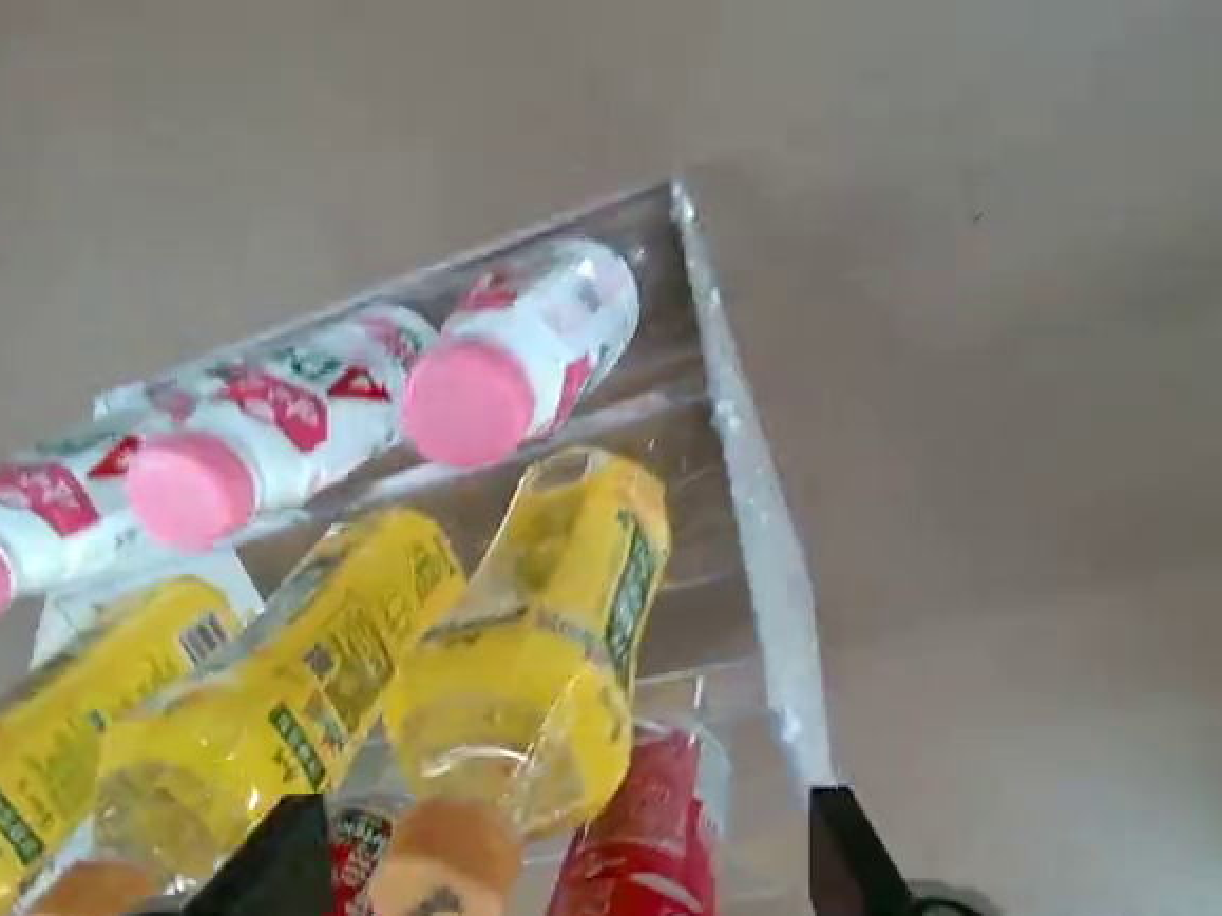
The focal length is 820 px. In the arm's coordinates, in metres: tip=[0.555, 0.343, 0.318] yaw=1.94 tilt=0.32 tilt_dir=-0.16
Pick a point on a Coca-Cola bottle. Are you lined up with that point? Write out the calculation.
Coca-Cola bottle: pixel (632, 895)
Spot straight below the gripper: (703, 391)
Error right in the image ≈ 0.004 m
Error up in the image ≈ -0.076 m
Image right, in the arm's axes = (cos(yaw), sin(yaw)) = (cos(1.94), sin(1.94)) = (-0.361, 0.933)
Image up, in the arm's axes = (-sin(yaw), cos(yaw)) = (-0.933, -0.361)
Move = error right * image right + error up * image up = 0.004 * (-0.361, 0.933) + (-0.076) * (-0.933, -0.361) = (0.069, 0.031) m
New position = tip + move = (0.555, 0.343) + (0.069, 0.031) = (0.624, 0.374) m
Length of the move = sqrt(0.069^2 + 0.031^2) = 0.076 m
Lined up (within 0.02 m)? 0.076 >= 0.02, so no
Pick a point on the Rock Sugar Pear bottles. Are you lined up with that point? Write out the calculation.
Rock Sugar Pear bottles: pixel (535, 632)
Spot straight below the gripper: (703, 391)
Error right in the image ≈ -0.024 m
Error up in the image ≈ -0.002 m
Image right, in the arm's axes = (cos(yaw), sin(yaw)) = (cos(1.94), sin(1.94)) = (-0.361, 0.933)
Image up, in the arm's axes = (-sin(yaw), cos(yaw)) = (-0.933, -0.361)
Move = error right * image right + error up * image up = -0.024 * (-0.361, 0.933) + (-0.002) * (-0.933, -0.361) = (0.011, -0.022) m
New position = tip + move = (0.555, 0.343) + (0.011, -0.022) = (0.566, 0.321) m
Length of the move = sqrt(0.011^2 + (-0.022)^2) = 0.025 m
Lined up (within 0.02 m)? 0.025 >= 0.02, so no
